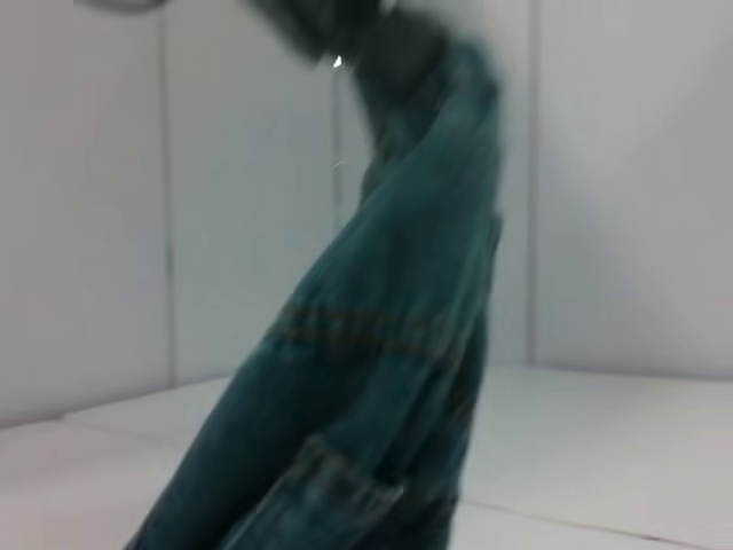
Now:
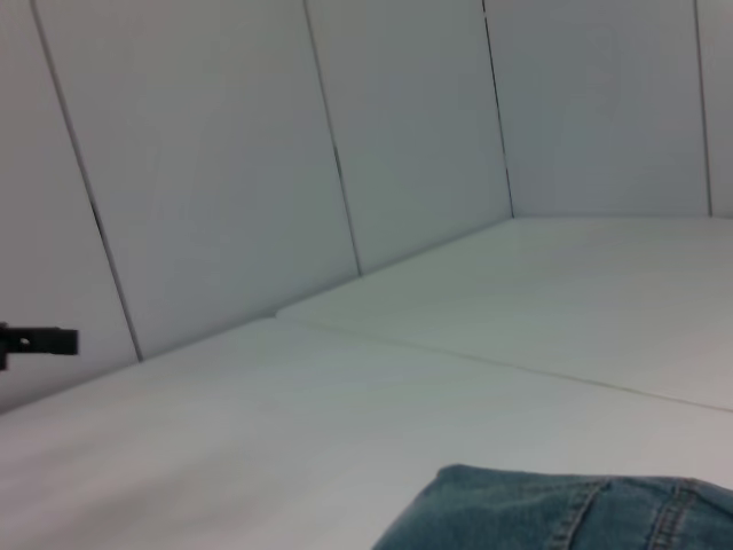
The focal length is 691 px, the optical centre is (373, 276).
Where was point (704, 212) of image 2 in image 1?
[524, 360]
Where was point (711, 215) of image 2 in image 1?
[532, 364]
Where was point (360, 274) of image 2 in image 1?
[171, 386]
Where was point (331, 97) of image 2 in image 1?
[175, 187]
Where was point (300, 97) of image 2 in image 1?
[141, 178]
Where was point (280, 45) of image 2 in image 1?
[128, 119]
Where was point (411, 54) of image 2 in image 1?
[264, 167]
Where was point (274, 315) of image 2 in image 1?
[59, 419]
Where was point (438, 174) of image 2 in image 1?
[274, 292]
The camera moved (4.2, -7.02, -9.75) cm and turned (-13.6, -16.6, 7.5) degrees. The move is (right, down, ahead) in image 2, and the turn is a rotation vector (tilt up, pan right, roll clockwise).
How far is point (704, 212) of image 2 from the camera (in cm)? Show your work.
In image 1: (524, 360)
Lens distortion: small
Corrected for the turn = (524, 360) rotated by (13.6, 16.6, -7.5) degrees = (756, 157)
Disparity in y = 157 - 212 = -55 px
Pixels from centre = 157 - 276 = -119 px
Depth = (focal length * move down - pixels from centre * move ahead) / disparity = (691 * (-7.02) - (-119) * (-9.75)) / (-55) = (-4850.82 - 1160.25) / (-55) = -6011.07 / (-55) = 109.3 cm
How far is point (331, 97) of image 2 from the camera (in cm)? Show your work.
In image 1: (175, 187)
Lens distortion: small
Corrected for the turn = (175, 187) rotated by (13.6, 16.6, -7.5) degrees = (355, 33)
Disparity in y = 33 - 97 = -64 px
Pixels from centre = 33 - 276 = -243 px
Depth = (focal length * move down - pixels from centre * move ahead) / disparity = (691 * (-7.02) - (-243) * (-9.75)) / (-64) = (-4850.82 - 2369.25) / (-64) = -7220.07 / (-64) = 112.8 cm
